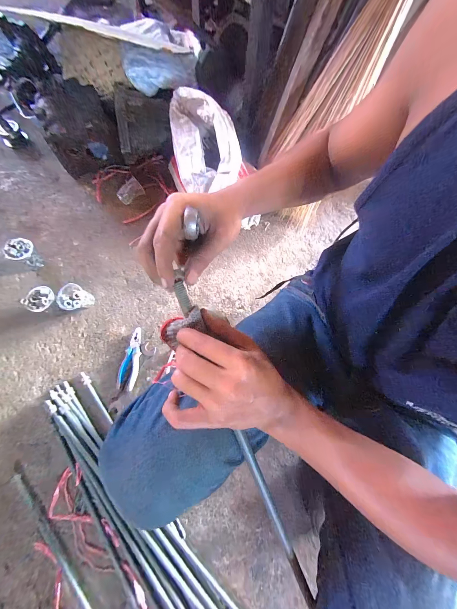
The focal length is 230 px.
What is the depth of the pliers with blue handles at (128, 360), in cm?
68.1
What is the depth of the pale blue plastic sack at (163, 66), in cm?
84.7
